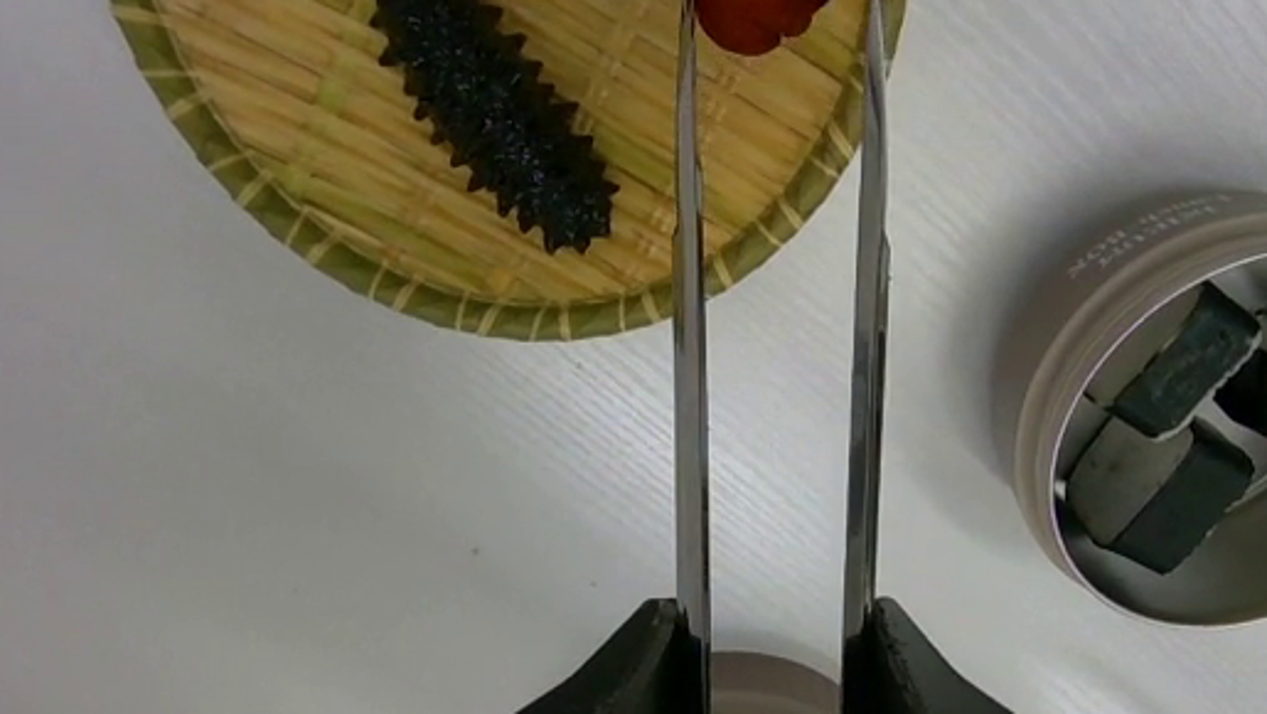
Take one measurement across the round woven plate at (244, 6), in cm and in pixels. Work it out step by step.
Real size ≈ 11.7 cm
Opposite edges: (173, 124), (672, 124)
Size in pixels = 672 - 173 = 499 px
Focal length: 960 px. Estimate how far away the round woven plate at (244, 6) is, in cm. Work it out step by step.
Depth = focal length × real size / size in pixels = 960 × 11.7 / 499 = 22.5 cm
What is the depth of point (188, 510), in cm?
29.8
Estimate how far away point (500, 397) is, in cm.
28.5
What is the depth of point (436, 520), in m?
0.304
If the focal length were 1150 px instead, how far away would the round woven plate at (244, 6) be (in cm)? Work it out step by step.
Depth = focal length × real size / size in pixels = 1150 × 11.7 / 499 = 27.0 cm
